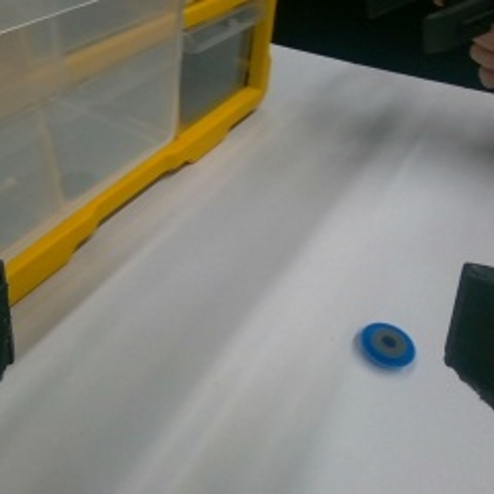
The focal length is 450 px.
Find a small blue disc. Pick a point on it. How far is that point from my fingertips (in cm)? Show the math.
Where the fingertips would meet: pixel (227, 276), depth ≈ 11.4 cm
Small blue disc: pixel (387, 344), depth ≈ 24.9 cm
Ahead = object depth - fingertip depth = 24.9 - 11.4 = 13.5 cm
Right of the fingertips ≈ 10.1 cm
Down from the fingertips ≈ 4.7 cm
Straight-line distance = √(ahead² + right² + down²) = √(13.5² + 10.1² + 4.7²) = 17.5 cm
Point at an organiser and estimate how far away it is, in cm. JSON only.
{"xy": [27, 99], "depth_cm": 21.9}
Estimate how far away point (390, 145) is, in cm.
40.4
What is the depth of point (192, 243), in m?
0.31
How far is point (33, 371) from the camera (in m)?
0.24
